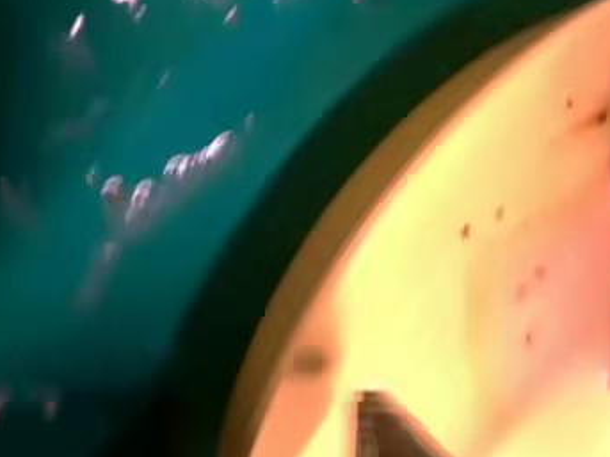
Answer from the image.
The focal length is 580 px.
- Need to know if the spot at pixel x=104, y=336 is further from the camera than the spot at pixel x=495, y=374. (yes/no)
- no
- is the spot at pixel x=603, y=377 behind the spot at pixel x=232, y=438 depth-wise
(yes/no)
- yes
- Distance of the spot at pixel x=240, y=249 from the lens? Use cm. Roughly is fine.
- 9 centimeters
- What's the range from the camera to the spot at pixel x=217, y=57? Use cm. Roughly is fine.
- 8 centimeters
